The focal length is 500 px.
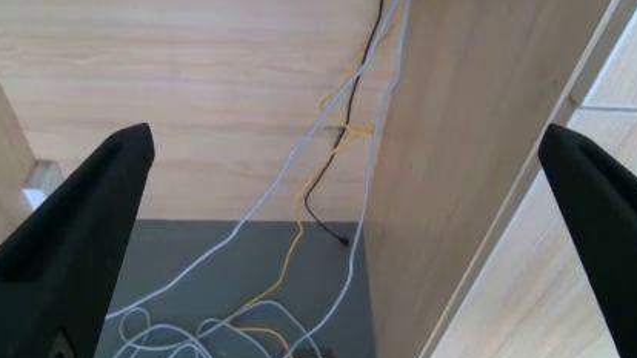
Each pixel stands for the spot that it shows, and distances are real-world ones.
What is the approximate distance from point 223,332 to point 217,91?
52.2 cm

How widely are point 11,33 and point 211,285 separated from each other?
2.154 feet

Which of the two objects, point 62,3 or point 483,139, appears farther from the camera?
point 62,3

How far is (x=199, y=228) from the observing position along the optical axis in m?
1.295

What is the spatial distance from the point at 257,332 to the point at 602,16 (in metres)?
0.966

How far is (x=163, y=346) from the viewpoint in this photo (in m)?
1.120

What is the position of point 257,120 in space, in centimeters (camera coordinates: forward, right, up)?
(107.0, -12.2, 11.9)

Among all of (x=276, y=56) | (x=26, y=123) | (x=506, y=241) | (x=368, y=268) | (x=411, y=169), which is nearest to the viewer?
(x=506, y=241)

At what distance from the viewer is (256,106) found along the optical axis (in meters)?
1.045

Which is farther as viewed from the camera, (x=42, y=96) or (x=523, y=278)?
(x=42, y=96)

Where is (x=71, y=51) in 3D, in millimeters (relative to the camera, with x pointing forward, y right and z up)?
(945, -450, 234)

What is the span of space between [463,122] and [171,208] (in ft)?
2.816

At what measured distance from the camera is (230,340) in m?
1.134

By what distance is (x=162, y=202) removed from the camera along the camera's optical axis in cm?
125.8

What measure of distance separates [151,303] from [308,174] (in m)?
0.455

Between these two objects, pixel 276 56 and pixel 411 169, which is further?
pixel 276 56

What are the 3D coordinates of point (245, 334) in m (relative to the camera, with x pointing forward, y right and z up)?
(1.141, -0.155, -0.337)

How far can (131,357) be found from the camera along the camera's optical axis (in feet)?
3.633

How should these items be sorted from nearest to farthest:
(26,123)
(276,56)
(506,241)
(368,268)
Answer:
(506,241)
(276,56)
(26,123)
(368,268)

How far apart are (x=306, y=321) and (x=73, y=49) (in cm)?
73.1

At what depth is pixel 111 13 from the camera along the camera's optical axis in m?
0.890

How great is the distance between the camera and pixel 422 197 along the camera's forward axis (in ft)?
2.582

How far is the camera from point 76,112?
105.3 cm
